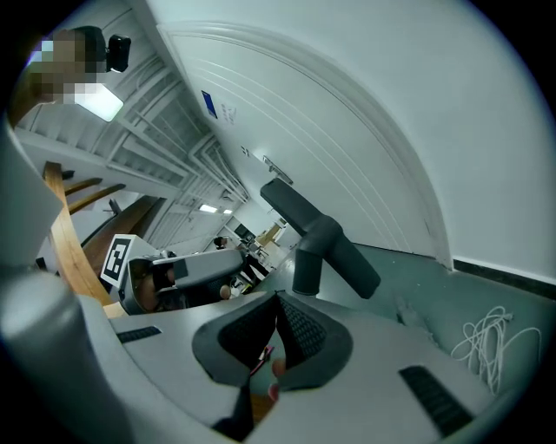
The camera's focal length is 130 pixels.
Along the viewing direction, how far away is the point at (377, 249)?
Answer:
888mm.
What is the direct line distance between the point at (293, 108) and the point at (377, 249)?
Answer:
1086mm.
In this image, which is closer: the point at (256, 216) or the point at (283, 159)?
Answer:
The point at (283, 159).
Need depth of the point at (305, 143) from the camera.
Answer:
605mm.
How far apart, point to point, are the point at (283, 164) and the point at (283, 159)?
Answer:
59mm.
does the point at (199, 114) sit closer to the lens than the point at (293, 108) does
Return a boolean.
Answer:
False
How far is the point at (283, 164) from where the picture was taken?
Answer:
951mm.
